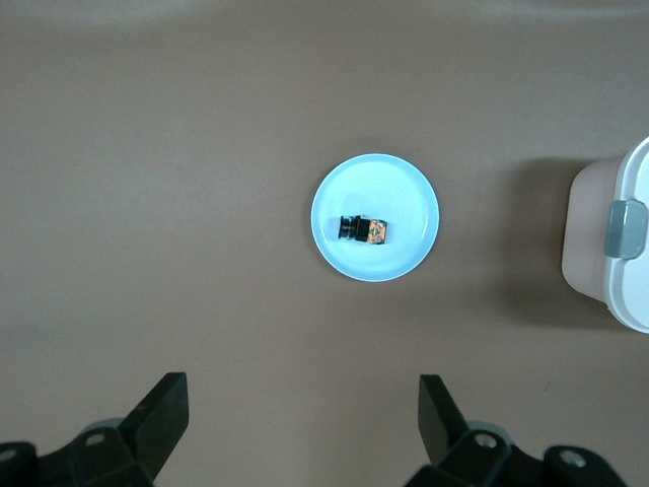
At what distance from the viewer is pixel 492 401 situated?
618 millimetres

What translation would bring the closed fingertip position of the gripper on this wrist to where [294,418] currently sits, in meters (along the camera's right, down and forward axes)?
(-0.042, 0.207, 0.454)

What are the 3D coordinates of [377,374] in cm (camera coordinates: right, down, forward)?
(7.8, 19.8, 61.2)

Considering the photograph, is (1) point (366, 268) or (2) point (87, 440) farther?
(1) point (366, 268)

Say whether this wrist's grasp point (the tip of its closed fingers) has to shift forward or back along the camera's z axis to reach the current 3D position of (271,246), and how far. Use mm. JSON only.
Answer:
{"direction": "forward", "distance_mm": 428}

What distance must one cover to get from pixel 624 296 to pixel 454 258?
0.700 ft

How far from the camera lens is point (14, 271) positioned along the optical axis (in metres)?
0.592

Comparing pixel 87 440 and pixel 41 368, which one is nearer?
pixel 87 440

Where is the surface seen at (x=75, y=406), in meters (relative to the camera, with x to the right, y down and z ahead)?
(-0.397, 0.250, 0.614)

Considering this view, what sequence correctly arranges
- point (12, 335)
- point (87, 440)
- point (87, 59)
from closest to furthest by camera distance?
1. point (87, 440)
2. point (87, 59)
3. point (12, 335)

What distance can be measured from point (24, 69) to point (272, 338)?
0.531m

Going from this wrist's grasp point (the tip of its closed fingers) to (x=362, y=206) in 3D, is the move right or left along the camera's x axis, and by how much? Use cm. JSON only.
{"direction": "right", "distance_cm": 6.2}

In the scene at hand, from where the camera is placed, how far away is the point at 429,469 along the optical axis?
0.087 metres

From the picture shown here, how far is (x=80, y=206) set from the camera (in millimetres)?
583

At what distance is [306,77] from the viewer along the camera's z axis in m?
0.567

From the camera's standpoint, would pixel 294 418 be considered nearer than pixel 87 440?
No

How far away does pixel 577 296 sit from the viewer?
0.602 m

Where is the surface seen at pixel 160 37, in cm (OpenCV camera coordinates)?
(-24.0, -30.3, 55.9)

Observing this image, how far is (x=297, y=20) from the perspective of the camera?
55.9 cm

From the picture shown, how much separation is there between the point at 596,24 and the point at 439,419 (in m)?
0.678

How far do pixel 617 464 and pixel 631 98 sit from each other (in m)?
0.571

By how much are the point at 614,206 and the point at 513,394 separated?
1.080 ft

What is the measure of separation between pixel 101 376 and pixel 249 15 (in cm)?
58.8

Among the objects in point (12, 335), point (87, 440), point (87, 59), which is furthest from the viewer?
point (12, 335)

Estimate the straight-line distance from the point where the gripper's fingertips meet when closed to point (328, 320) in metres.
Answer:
0.442

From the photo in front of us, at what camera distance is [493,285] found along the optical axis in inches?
23.62

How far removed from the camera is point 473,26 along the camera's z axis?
1.843 feet
